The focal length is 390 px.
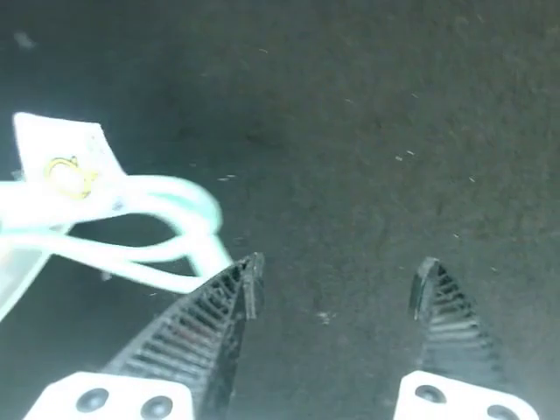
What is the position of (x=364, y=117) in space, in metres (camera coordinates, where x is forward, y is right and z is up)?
(0.213, 0.040, 0.050)

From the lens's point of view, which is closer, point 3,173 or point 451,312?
point 451,312

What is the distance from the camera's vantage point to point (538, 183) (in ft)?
0.678

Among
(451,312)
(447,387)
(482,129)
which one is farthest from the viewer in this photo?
(482,129)

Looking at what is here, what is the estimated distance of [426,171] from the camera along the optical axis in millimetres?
211

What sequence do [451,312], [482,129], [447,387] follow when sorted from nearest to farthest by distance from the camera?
1. [447,387]
2. [451,312]
3. [482,129]

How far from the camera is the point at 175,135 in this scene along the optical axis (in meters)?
0.226

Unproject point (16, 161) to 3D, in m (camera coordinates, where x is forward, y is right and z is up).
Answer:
(0.236, -0.163, 0.029)

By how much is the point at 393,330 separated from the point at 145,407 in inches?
6.83

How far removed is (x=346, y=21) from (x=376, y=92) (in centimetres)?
4.1

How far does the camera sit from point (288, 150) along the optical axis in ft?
0.716

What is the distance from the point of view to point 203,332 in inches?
3.79

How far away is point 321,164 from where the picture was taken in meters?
0.217

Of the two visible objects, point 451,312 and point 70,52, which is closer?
point 451,312

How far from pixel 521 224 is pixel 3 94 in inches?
11.99

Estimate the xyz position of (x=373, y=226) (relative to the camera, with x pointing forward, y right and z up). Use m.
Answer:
(0.216, 0.046, -0.009)

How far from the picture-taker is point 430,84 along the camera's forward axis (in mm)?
209

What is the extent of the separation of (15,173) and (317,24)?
0.197 m

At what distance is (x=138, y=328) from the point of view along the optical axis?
0.238 meters

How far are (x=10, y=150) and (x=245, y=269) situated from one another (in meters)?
0.196

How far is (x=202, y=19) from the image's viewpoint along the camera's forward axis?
221mm

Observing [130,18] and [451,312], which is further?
[130,18]

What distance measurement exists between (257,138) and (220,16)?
0.071m
